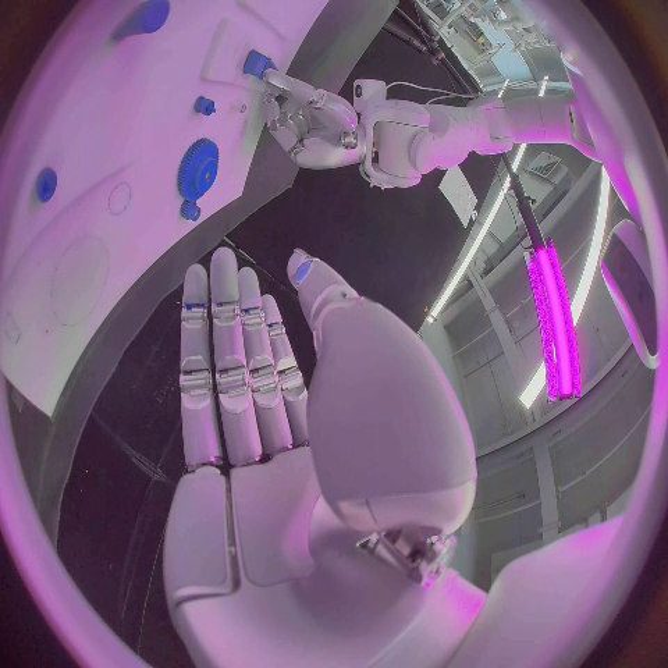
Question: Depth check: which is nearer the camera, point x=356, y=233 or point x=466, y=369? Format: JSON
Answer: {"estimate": "point x=356, y=233"}

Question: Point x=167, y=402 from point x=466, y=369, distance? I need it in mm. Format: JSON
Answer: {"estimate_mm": 3293}

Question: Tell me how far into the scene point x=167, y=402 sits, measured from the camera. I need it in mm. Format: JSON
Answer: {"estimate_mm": 493}

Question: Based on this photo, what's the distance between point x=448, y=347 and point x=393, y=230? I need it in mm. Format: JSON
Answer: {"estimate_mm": 2471}

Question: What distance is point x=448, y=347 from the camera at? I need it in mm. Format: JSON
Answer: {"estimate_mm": 2641}

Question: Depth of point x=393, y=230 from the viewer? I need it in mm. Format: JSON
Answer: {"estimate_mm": 860}

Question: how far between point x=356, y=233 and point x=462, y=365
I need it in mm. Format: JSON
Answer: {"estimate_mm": 2683}

